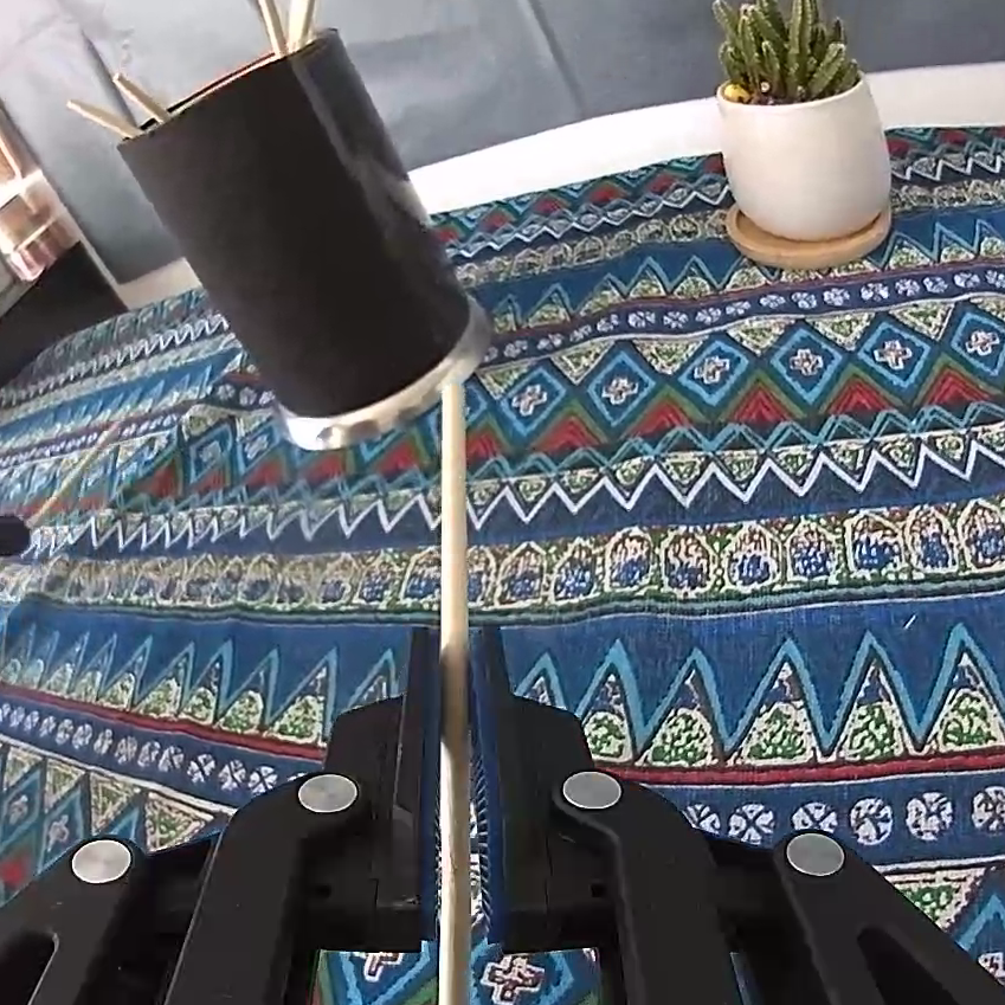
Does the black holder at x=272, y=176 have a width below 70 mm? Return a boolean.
False
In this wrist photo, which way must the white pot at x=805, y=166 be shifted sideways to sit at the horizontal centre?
Left
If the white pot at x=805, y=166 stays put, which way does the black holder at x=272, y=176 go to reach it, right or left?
Right
